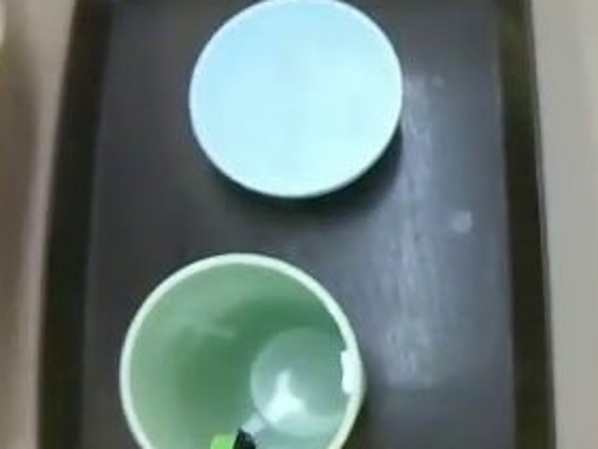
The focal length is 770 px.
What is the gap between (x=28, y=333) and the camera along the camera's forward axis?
0.46m

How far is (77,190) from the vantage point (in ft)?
1.53

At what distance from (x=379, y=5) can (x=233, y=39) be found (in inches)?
4.17

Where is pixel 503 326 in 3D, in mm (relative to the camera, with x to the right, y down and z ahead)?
(112, 58, 417)

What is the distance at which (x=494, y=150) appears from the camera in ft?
1.44

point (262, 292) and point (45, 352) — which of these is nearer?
point (262, 292)

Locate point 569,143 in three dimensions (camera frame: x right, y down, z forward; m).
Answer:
(0.159, -0.048, 0.436)

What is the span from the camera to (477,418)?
0.41m

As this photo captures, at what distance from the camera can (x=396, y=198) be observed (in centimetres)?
44.1

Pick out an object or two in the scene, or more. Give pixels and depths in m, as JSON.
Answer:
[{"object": "dark tray", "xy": [477, 260], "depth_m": 0.427}]

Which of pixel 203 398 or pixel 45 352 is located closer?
pixel 203 398

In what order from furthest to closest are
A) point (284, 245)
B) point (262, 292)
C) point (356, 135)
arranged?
point (284, 245) > point (356, 135) > point (262, 292)

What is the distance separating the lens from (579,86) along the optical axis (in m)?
0.44

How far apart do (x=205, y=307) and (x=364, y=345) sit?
0.445 ft

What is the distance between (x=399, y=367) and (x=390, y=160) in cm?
11.9

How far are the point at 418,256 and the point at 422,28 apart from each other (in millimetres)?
142

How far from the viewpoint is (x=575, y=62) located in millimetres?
446

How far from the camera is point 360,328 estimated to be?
429mm
